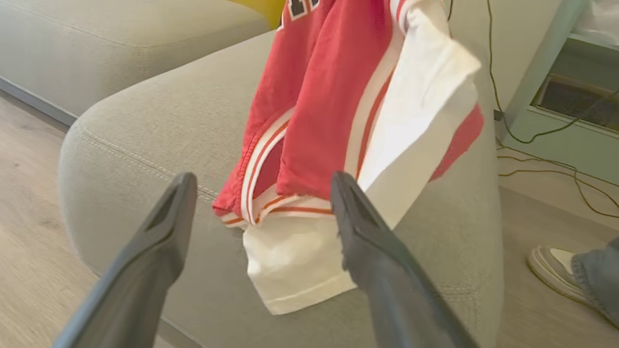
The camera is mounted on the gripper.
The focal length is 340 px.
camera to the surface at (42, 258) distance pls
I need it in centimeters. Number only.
60.6
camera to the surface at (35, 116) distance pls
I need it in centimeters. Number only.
94.0
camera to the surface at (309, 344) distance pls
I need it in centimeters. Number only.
35.0
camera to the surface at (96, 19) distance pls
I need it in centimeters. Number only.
69.1
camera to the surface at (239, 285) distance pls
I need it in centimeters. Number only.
35.0
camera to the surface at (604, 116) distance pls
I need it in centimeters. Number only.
120.1
